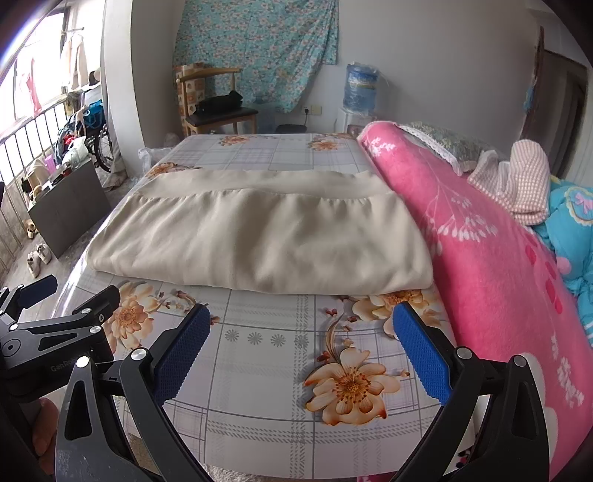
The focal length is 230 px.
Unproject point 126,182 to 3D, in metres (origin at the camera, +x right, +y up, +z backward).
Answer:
(-1.402, 0.481, -1.359)

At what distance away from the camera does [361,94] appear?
1.40 meters

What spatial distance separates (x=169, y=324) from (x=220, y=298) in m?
0.07

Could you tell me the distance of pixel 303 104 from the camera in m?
1.64

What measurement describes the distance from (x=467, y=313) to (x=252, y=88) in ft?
6.46

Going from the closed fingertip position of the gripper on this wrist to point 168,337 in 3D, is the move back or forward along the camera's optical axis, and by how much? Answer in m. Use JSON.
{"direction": "back", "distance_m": 0.057}

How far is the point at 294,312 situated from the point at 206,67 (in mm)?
2022

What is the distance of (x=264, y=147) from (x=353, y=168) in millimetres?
257

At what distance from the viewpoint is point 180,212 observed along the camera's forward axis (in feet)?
0.98

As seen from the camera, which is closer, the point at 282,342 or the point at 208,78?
the point at 282,342

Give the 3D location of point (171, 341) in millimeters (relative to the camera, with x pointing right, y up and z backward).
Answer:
(-50, -37, -70)

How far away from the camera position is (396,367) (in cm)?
19.5

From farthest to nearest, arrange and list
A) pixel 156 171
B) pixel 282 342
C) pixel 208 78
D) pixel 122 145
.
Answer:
pixel 208 78, pixel 122 145, pixel 156 171, pixel 282 342

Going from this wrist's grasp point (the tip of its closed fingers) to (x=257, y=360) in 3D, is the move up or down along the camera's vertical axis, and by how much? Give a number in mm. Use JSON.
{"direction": "down", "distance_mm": 80}

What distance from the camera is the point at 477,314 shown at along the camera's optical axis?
0.711ft

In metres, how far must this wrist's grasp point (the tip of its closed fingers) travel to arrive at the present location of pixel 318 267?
0.12

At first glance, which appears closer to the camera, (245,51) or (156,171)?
(156,171)

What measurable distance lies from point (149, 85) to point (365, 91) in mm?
1611

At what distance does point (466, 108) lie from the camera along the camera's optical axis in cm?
151.5

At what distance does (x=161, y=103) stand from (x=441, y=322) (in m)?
2.04

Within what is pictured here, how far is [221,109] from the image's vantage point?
44.76 inches

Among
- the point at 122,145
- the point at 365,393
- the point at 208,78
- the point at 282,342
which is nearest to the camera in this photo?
the point at 365,393

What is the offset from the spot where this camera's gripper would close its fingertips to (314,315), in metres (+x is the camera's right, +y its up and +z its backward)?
(0.011, -0.043, -0.116)

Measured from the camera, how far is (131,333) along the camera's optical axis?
0.662ft

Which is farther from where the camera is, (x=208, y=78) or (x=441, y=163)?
(x=208, y=78)

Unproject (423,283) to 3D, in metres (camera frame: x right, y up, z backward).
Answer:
(0.142, -0.047, -0.241)

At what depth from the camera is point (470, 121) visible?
5.226 ft
